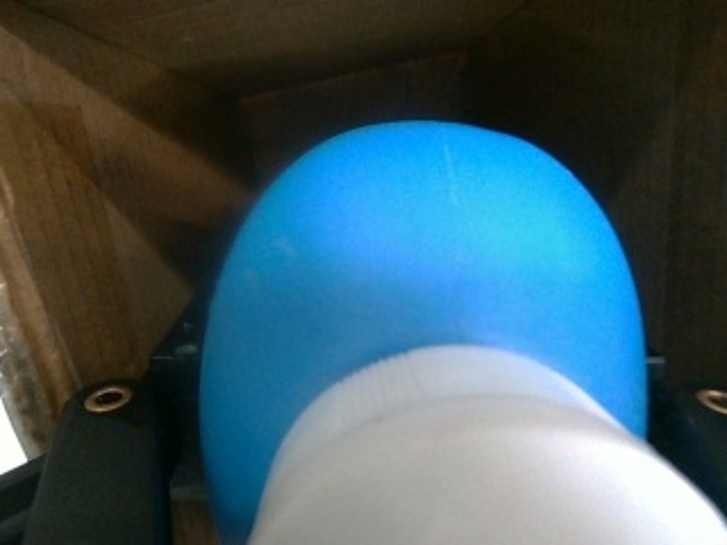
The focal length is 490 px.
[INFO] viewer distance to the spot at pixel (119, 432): 7.3 cm
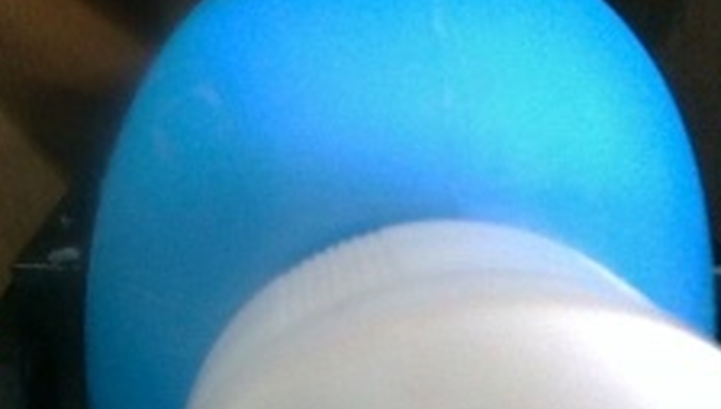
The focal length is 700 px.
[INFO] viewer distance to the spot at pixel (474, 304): 6.2 cm
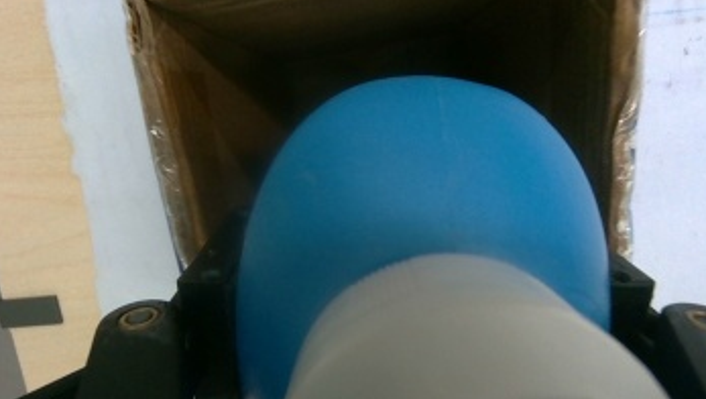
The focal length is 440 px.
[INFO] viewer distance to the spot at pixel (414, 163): 8.2 cm
